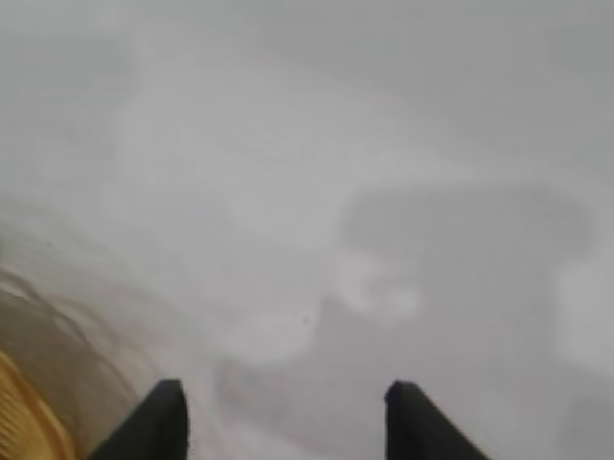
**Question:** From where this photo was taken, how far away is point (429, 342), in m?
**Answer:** 0.249

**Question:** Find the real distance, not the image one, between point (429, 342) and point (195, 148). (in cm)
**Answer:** 11.6

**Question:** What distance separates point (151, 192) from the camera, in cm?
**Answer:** 27.8

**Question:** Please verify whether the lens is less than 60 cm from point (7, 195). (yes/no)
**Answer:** yes

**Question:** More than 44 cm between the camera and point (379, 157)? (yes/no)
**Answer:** no

